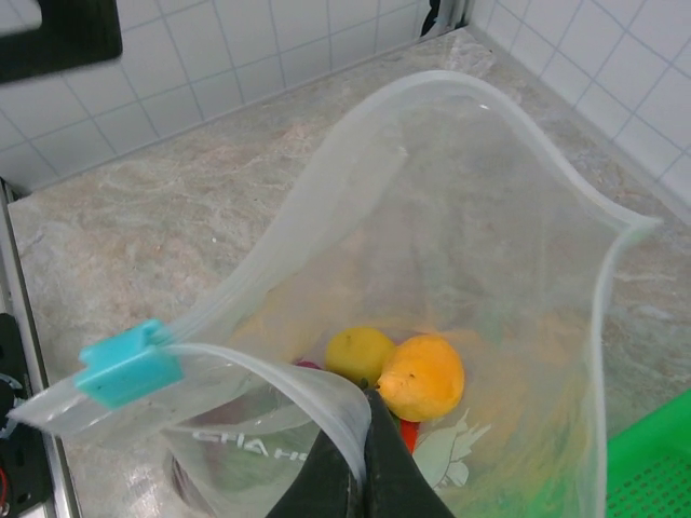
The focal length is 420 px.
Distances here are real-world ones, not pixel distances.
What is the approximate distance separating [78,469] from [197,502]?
117mm

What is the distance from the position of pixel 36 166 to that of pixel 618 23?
76.8 cm

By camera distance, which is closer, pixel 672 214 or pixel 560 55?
pixel 672 214

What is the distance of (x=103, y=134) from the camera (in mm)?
573

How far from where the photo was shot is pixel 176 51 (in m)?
0.538

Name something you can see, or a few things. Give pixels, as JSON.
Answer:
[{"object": "pale zipper", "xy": [283, 377]}, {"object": "yellow fruit", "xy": [358, 354]}, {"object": "orange fruit", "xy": [423, 375]}]

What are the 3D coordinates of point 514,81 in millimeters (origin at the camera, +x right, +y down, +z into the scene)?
(244, -264, 621)

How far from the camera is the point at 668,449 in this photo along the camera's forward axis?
377 millimetres

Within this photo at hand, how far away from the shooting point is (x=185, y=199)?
521 millimetres

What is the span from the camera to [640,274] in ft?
1.535

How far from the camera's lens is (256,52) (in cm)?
59.8

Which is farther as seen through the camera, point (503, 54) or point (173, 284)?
point (503, 54)

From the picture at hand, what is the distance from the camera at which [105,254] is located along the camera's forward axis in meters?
0.483

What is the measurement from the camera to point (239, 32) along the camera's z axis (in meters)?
0.562

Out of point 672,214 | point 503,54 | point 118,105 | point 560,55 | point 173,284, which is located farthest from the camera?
point 503,54

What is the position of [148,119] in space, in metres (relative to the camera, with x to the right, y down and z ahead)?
(-0.283, -0.198, 0.591)

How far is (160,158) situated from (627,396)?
60.2 centimetres

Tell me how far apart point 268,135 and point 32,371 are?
1.247 feet
